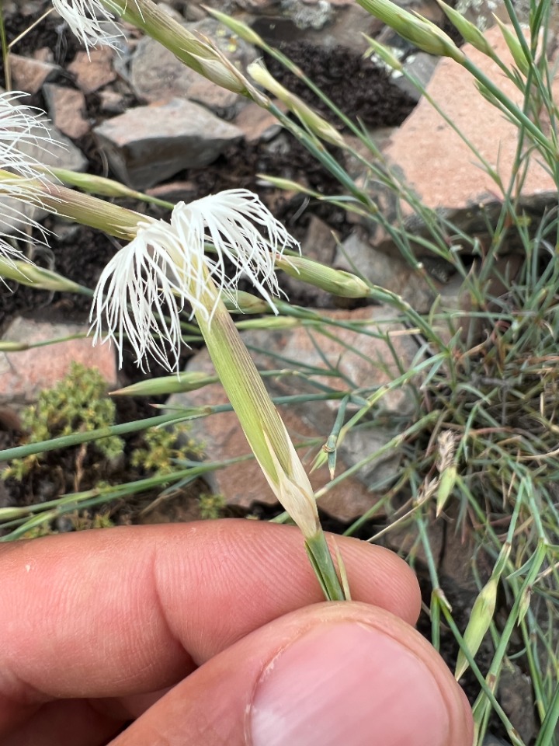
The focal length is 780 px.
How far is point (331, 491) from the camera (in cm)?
25.6
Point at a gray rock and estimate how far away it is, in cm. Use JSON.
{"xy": [162, 141], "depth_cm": 27.9}
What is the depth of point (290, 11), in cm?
31.5
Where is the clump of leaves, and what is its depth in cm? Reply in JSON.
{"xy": [69, 416], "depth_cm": 24.8}
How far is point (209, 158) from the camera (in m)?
0.294
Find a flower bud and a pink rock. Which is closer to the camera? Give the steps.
Flower bud: pixel (477, 623), depth ~ 16.3 cm
Pink rock: pixel (67, 109), depth ~ 29.6 cm
Comparison: 16.3 < 29.6
Answer: flower bud
